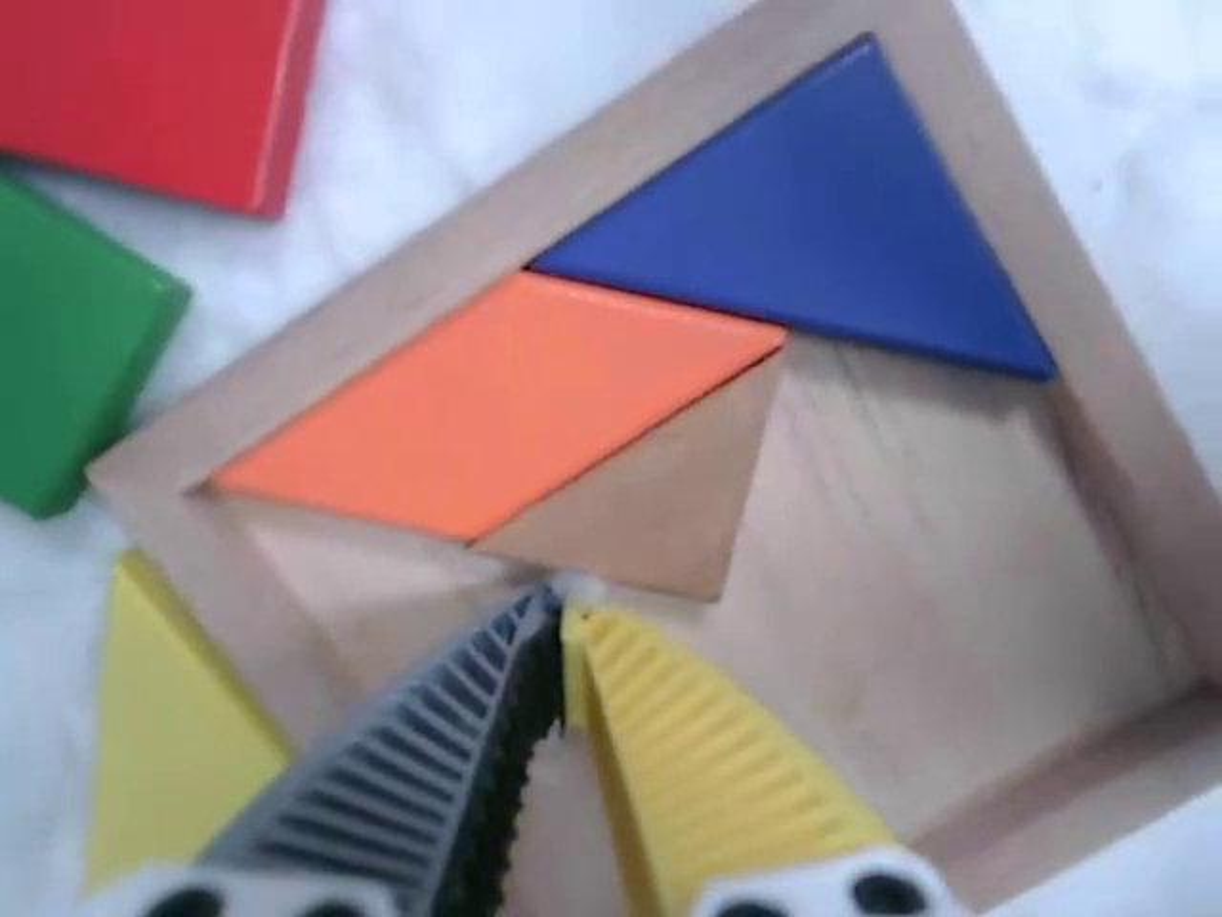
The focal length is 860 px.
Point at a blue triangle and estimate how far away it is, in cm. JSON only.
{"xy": [821, 213], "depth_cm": 10.7}
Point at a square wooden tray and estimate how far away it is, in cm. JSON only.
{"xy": [955, 633], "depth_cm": 12.5}
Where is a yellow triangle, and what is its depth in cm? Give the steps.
Position in the image: (174, 734)
Edge pixels: (97, 721), (276, 736)
Apparent size = √((276 - 97)² + (736 - 721)²) = 180 px
Physical size ≈ 2.3 cm
Distance = focal length · physical size / apparent size = 860 · 2.3 / 180 = 11.0 cm
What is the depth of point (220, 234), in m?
0.11
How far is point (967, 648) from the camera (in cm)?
12.5
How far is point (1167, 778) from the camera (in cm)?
12.3
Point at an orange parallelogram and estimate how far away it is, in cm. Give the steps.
Position in the image: (499, 409)
Edge pixels: (442, 321), (552, 492)
Apparent size = √((552 - 442)² + (492 - 321)²) = 203 px
Physical size ≈ 2.6 cm
Distance = focal length · physical size / apparent size = 860 · 2.6 / 203 = 11.0 cm
